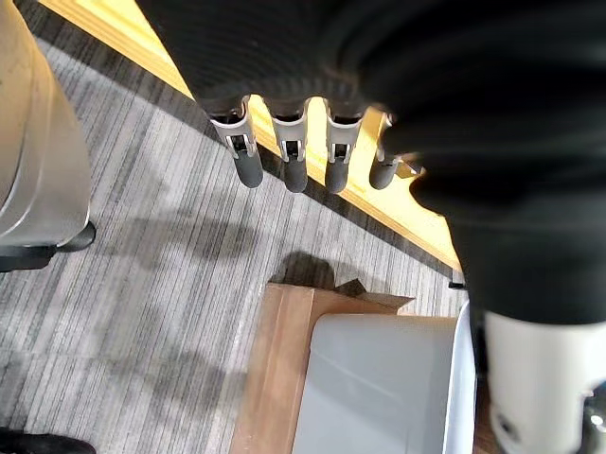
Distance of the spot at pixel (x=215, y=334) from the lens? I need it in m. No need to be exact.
0.56 m

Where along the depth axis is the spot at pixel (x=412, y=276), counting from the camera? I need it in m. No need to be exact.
1.12 m

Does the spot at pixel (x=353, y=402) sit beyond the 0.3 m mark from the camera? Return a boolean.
true

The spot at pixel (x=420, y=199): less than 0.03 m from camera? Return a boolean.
false

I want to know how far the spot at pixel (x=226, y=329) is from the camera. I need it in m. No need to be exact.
0.58 m

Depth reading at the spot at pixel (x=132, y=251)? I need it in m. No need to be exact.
0.49 m

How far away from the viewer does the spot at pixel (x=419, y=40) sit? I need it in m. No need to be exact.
0.05 m

